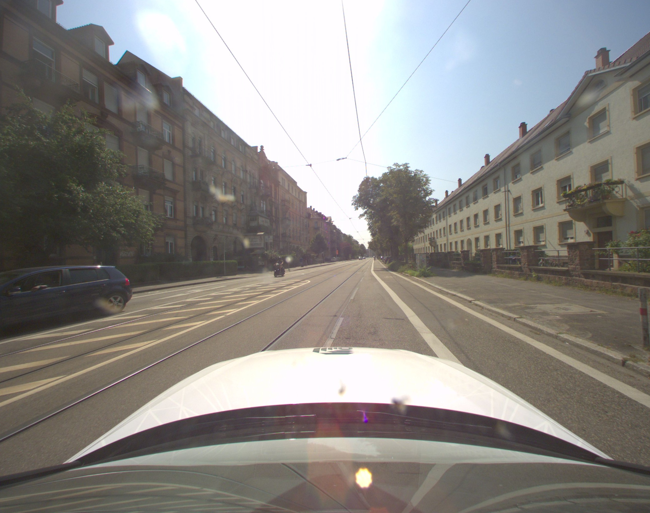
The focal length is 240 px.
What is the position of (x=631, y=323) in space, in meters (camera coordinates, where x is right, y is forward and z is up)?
(5.85, 4.72, -1.30)

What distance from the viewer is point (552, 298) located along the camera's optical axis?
7.29 meters

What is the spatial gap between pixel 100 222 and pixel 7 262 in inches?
241

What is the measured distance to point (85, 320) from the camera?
21.5 feet

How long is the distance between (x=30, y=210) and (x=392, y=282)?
673 inches

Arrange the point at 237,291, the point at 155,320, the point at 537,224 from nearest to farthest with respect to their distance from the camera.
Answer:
the point at 155,320 → the point at 237,291 → the point at 537,224

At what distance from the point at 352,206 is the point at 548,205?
65.6ft

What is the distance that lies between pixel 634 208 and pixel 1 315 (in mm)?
23835

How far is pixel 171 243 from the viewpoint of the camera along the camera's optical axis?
2352 centimetres

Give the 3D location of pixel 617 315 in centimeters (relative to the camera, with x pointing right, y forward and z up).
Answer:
(606, 511, -126)

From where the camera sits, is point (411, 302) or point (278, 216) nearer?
point (411, 302)

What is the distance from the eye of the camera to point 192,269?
18.4 metres

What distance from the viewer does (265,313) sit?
6760mm

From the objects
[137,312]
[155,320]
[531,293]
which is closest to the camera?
[155,320]

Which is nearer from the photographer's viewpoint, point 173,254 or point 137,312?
point 137,312

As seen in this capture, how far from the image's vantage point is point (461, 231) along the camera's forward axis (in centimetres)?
3683

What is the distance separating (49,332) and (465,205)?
40244 millimetres

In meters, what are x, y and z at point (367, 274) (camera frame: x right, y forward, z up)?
(3.14, 20.12, -1.59)

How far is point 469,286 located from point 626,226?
992cm

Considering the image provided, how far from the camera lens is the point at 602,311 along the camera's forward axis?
18.0 feet

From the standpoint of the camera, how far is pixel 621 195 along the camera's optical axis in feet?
42.5

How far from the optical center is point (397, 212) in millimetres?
23896
